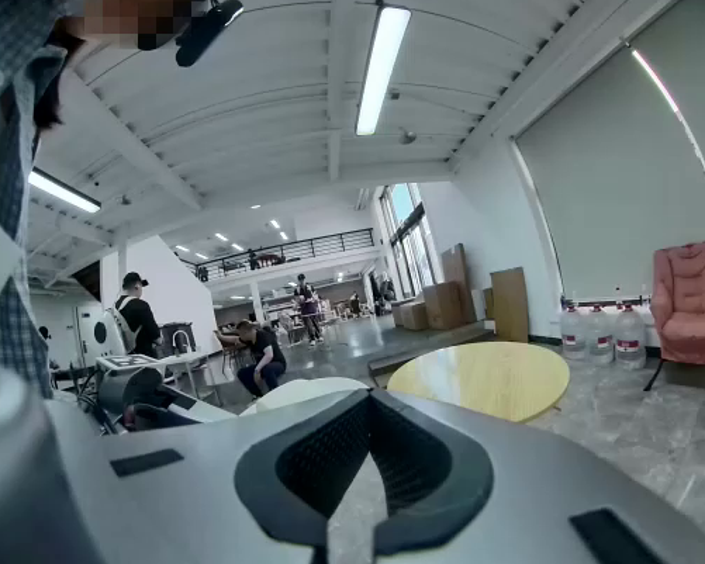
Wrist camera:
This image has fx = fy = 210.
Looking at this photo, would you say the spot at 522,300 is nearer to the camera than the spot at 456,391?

No

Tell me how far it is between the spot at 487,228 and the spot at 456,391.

About 8.9 ft

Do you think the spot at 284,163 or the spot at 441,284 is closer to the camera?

The spot at 284,163

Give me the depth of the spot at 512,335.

About 7.2 ft

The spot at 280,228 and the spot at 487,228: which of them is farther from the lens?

The spot at 280,228

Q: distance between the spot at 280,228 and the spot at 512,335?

About 17.6 ft

